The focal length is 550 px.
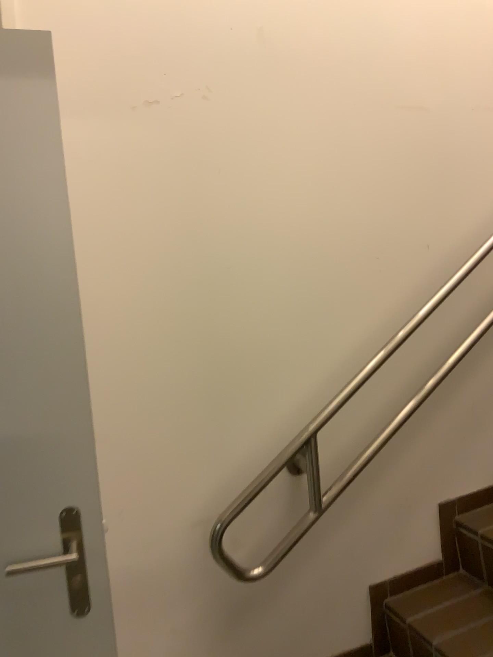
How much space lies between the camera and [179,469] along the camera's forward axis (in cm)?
136

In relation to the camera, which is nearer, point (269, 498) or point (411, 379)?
point (269, 498)

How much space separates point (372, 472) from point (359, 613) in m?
0.42

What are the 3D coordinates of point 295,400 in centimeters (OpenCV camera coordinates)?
(13, 21, 147)

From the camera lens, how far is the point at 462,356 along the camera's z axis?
1671 millimetres

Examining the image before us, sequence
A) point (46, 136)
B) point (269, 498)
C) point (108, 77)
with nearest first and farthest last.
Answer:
1. point (46, 136)
2. point (108, 77)
3. point (269, 498)

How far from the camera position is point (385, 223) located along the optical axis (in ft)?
5.10

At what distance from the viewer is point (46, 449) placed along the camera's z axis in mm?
1075

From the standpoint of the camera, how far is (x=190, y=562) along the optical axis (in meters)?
1.38

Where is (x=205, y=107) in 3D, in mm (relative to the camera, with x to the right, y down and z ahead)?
(-96, -515, 1327)

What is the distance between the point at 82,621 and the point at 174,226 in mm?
875

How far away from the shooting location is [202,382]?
4.49 ft

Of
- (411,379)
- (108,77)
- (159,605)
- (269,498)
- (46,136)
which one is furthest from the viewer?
(411,379)

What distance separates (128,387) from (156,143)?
1.89 feet

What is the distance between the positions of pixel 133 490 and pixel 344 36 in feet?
4.23

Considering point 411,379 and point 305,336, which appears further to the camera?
point 411,379

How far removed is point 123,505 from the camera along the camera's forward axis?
4.29 feet

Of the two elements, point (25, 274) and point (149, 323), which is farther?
point (149, 323)

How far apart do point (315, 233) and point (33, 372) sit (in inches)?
31.3

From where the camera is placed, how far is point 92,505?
1.12 m

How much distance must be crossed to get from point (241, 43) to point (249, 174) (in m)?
0.32

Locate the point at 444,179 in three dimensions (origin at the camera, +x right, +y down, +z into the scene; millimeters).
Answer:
(588, -419, 1628)

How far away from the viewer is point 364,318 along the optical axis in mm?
1550
